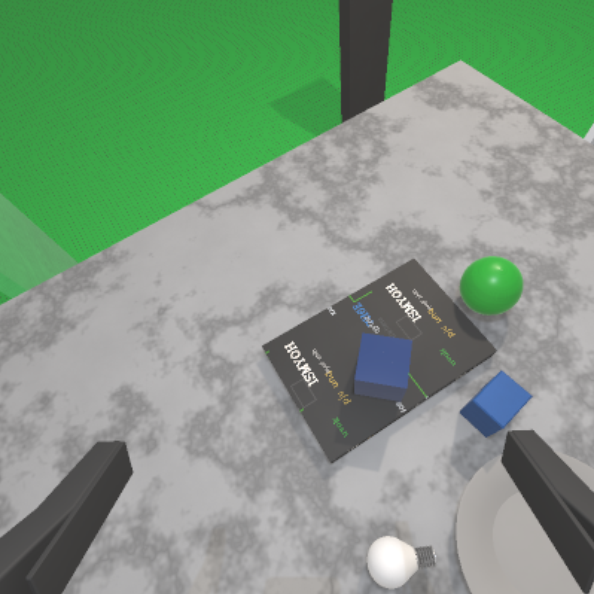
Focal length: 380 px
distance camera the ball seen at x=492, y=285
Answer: 0.38 m
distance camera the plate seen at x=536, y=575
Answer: 0.30 m
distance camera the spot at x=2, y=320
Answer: 0.52 m
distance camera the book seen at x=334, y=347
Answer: 0.42 m
